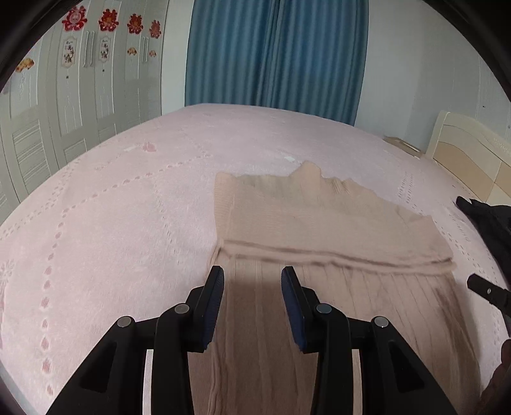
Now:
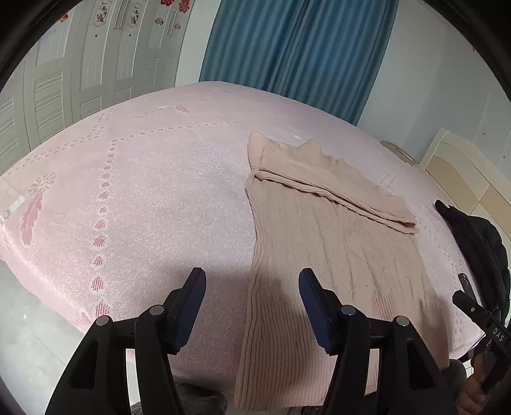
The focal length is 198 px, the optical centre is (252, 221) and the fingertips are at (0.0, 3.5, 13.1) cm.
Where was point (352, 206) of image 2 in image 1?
[371, 265]
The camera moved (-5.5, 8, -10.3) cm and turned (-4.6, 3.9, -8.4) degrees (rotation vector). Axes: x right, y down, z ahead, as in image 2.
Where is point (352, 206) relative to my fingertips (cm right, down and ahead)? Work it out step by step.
In image 1: (371, 265)
Lens distortion: too large to triangulate
Depth ≈ 30.7 cm
Right of the camera ≈ 17.2 cm
Down from the camera ≈ -2.7 cm
Offset = (right, down, depth) − fingertips = (17.2, -2.7, 30.7) − (0.0, 3.5, 13.1) = (17.2, -6.2, 17.6) cm
Would the fingertips close on that exact spot? no
